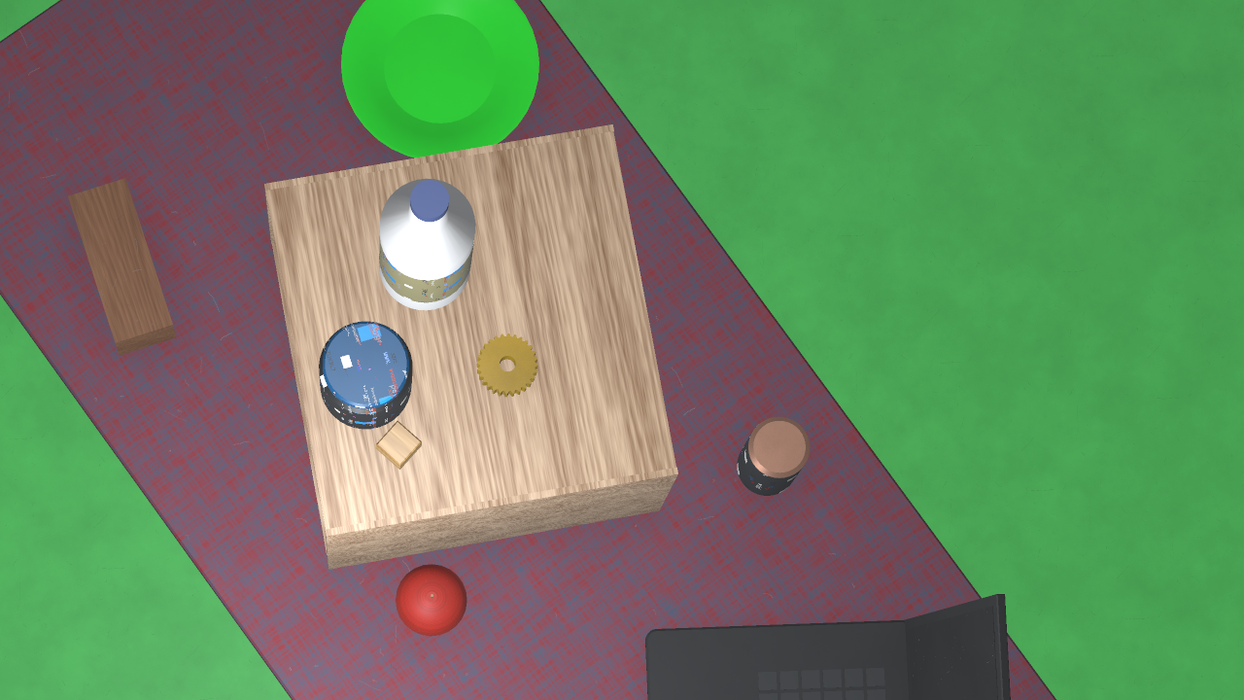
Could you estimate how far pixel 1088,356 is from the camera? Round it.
About 5.0 meters from the camera.
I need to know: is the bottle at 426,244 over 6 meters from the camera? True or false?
False
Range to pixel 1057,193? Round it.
It's roughly 5.0 meters from the lens.
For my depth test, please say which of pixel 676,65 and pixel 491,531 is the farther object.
It's pixel 676,65.
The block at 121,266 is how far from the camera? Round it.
About 4.1 meters.
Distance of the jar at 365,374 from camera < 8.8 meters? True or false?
True
